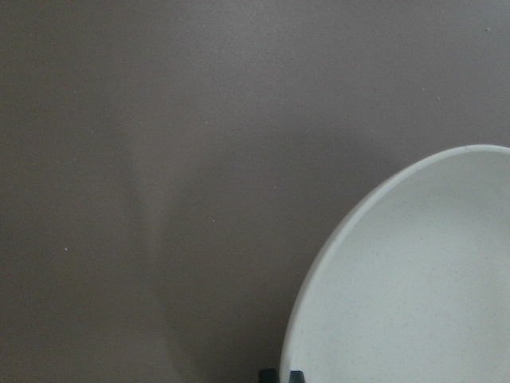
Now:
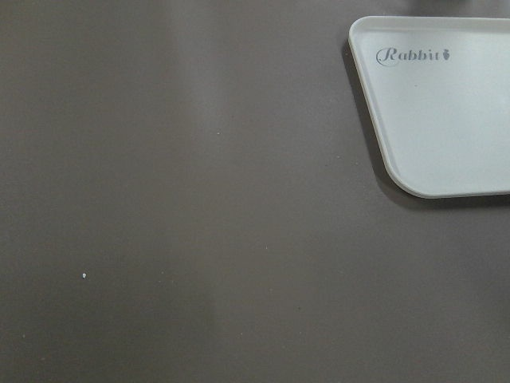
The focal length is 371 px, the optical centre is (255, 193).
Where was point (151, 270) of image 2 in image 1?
out of view
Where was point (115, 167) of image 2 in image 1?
out of view
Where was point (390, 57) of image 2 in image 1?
out of view
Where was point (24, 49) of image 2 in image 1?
out of view
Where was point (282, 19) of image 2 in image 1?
out of view
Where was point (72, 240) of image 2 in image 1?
out of view
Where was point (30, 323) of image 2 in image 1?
out of view
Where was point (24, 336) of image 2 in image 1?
out of view
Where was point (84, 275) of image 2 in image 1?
out of view
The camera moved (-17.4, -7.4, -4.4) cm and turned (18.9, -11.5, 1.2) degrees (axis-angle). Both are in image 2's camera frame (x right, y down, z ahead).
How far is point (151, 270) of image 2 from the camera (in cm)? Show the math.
In image 1: out of view, so can't triangulate
Depth by eye ≈ 27.4 cm
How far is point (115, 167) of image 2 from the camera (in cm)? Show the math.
In image 1: out of view, so can't triangulate
Depth by eye ≈ 30.9 cm
